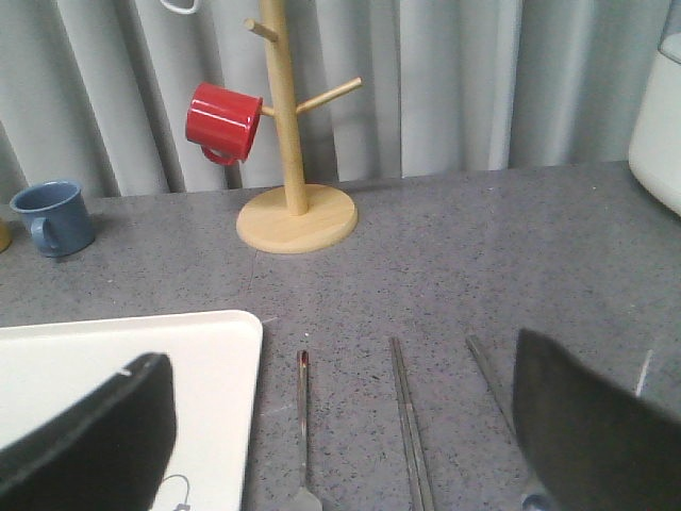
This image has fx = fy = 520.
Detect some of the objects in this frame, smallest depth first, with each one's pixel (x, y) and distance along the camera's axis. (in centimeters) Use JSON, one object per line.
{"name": "chopstick", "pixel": [420, 489], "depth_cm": 34.7}
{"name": "spoon", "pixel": [302, 394], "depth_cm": 41.8}
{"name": "white tray", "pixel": [214, 357], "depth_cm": 46.1}
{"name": "red mug", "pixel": [225, 122], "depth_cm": 56.0}
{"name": "blue mug", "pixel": [56, 218], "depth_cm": 59.4}
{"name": "white rounded container", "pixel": [654, 148], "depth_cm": 59.5}
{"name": "wooden mug rack", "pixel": [298, 216], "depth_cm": 63.6}
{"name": "gray curtain", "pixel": [97, 94], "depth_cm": 66.2}

